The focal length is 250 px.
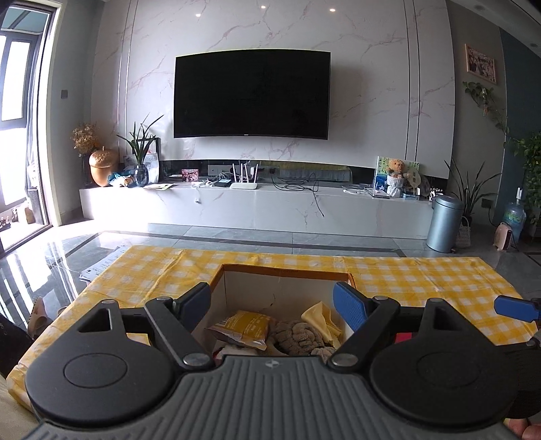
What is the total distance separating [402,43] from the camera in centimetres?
145.1

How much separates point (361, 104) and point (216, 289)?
1851 mm

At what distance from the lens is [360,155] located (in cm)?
184.6

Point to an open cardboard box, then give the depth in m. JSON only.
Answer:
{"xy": [284, 271], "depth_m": 0.392}

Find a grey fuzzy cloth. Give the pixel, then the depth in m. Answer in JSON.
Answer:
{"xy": [298, 337], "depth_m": 0.323}

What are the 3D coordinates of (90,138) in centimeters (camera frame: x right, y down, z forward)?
(-161.4, -77.8, 172.9)

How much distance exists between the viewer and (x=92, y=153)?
1.772 metres

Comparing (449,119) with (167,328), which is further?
(449,119)

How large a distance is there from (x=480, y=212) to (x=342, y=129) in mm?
1676

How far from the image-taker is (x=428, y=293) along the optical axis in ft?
1.614

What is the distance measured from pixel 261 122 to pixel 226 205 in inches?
25.94

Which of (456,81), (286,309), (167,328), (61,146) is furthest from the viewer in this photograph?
(61,146)

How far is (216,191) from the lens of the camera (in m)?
1.781

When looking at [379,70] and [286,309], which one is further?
[379,70]

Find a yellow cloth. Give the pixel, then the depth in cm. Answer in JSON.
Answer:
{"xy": [321, 320], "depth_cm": 36.7}

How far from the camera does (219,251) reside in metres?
0.680

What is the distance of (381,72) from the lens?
1.580 m

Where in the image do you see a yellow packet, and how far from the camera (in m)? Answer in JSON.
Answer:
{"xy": [242, 327], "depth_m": 0.330}

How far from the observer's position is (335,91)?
1683mm

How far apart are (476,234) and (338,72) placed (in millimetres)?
1933

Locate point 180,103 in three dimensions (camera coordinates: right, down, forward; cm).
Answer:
(-70.3, -95.1, 170.5)
